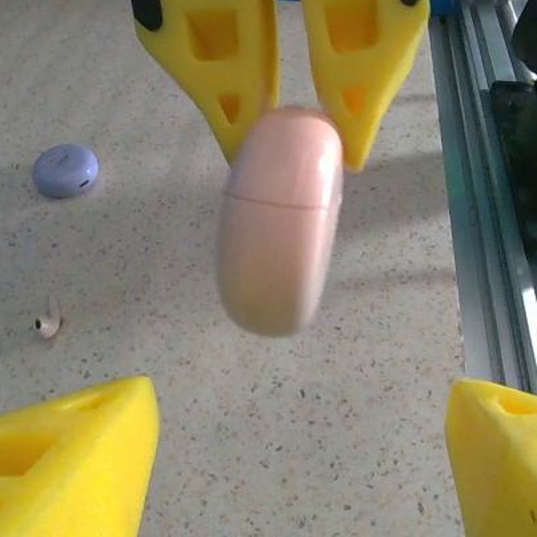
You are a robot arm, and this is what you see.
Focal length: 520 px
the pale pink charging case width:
2.1 cm
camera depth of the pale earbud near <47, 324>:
32.1 cm
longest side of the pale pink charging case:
4.4 cm
